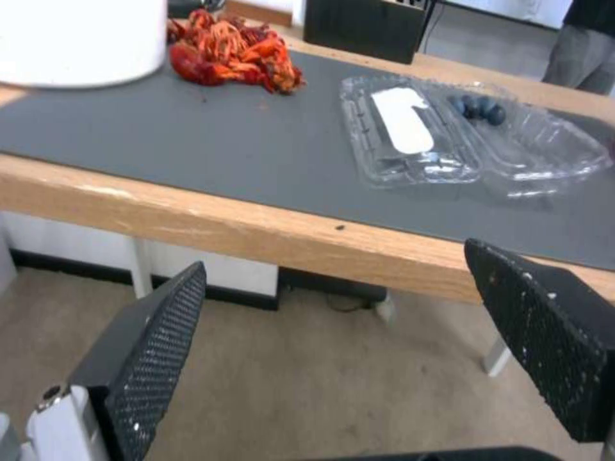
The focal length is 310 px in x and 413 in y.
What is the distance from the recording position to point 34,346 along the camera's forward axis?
948mm

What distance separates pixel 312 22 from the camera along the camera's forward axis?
0.594m

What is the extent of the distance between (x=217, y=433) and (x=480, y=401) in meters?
0.862

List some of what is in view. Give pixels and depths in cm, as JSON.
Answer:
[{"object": "container", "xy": [471, 137], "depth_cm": 33.0}]

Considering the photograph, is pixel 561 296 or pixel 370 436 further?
pixel 370 436

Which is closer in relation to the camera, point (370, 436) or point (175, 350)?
point (175, 350)

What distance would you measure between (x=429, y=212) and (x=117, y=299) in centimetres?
117.4

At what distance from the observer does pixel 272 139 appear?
0.280m

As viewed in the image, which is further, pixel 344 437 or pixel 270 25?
pixel 344 437

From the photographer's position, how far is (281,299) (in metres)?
1.206

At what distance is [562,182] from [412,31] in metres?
0.384

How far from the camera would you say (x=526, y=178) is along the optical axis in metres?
0.306

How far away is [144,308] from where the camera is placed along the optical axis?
0.292 feet

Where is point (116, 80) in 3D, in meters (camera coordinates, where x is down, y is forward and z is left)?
(-0.111, 0.295, 0.182)

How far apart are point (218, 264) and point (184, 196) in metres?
0.931

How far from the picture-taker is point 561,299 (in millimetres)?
77

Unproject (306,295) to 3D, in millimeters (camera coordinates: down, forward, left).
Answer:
(181, 1237, -1)

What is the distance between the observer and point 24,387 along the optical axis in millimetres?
869
